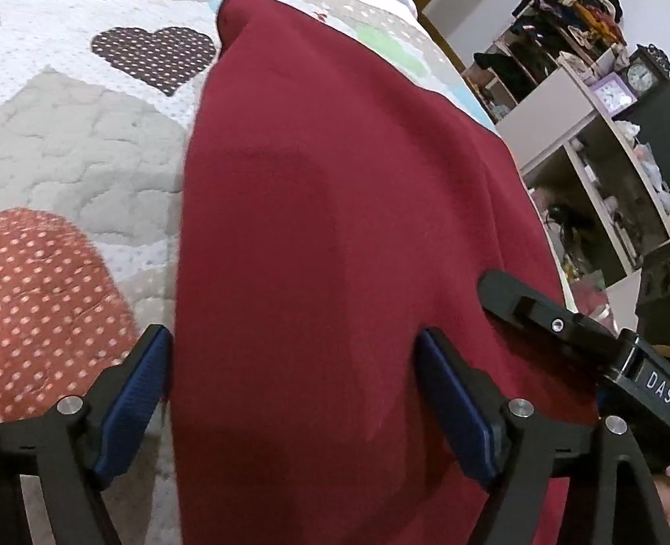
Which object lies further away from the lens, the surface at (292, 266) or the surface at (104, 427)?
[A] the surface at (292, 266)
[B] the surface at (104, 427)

A

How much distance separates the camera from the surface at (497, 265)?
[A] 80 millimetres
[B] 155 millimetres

B

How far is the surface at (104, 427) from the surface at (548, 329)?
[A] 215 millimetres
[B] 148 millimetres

B

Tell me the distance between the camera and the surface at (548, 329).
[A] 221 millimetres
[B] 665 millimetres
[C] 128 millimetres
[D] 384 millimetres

C

